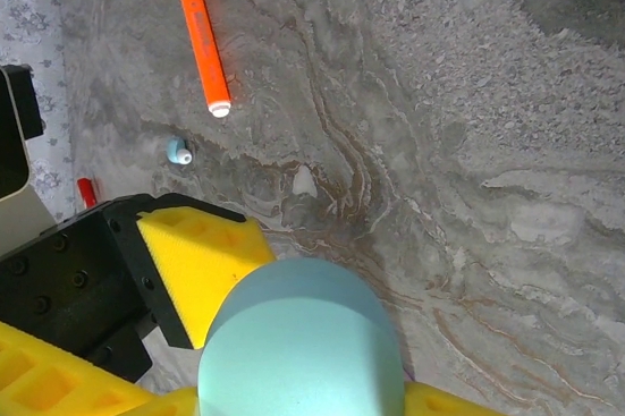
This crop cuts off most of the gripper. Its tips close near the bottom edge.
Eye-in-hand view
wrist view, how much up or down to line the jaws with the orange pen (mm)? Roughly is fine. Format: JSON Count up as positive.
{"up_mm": 66}
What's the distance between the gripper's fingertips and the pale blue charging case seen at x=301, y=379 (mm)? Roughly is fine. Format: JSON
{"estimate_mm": 17}
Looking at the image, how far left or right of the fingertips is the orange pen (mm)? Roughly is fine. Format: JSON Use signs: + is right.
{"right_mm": -65}
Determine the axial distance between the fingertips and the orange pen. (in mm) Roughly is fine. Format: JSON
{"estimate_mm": 267}
